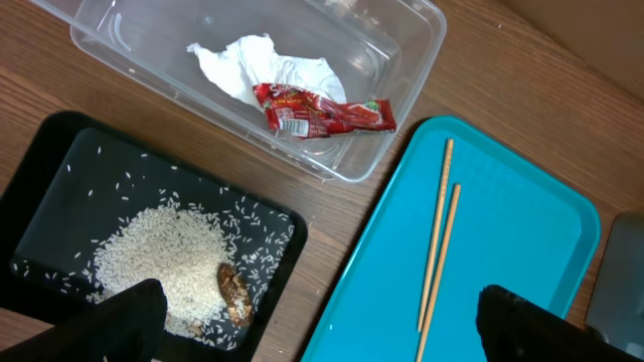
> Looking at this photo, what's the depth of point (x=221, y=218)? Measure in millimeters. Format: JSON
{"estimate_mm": 359}
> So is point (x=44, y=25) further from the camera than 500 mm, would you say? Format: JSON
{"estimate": false}
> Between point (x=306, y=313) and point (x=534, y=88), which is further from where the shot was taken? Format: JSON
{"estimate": "point (x=534, y=88)"}
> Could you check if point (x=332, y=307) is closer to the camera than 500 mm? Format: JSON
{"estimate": true}
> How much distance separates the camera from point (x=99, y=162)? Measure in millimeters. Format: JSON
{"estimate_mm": 335}
